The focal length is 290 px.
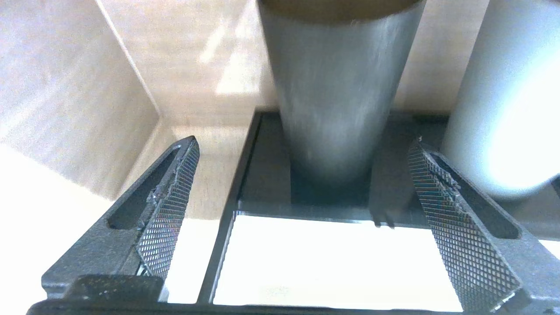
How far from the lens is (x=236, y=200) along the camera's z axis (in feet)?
0.718

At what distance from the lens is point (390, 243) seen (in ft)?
0.608

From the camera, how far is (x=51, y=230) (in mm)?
186

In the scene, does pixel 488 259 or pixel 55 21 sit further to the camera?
pixel 55 21

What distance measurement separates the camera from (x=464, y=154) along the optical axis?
7.16 inches

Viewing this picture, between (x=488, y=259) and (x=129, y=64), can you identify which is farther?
(x=129, y=64)

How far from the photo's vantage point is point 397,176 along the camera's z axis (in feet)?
0.706

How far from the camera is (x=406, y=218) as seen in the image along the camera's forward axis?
0.640 feet

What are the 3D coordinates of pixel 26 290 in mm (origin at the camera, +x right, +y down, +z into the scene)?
(-151, 77, 169)

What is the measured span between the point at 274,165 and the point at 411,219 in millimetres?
110

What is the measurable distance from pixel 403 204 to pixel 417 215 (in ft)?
0.037

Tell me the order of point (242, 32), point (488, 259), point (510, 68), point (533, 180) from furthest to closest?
point (242, 32) → point (533, 180) → point (510, 68) → point (488, 259)

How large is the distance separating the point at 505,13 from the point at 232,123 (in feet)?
0.755

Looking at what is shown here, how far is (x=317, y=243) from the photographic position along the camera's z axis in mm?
193

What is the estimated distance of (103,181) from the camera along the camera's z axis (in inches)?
8.96

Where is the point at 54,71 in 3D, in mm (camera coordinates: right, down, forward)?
(-150, -60, 189)

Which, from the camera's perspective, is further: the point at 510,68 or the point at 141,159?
the point at 141,159

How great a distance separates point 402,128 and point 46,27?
268 millimetres

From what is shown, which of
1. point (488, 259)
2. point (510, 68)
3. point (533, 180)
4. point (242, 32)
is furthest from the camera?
point (242, 32)

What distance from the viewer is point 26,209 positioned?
17.2 centimetres

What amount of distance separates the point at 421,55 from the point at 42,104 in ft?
0.879

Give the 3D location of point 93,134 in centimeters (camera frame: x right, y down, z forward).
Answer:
(-14.4, -2.1, 21.8)

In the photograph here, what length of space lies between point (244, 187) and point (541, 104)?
0.187m
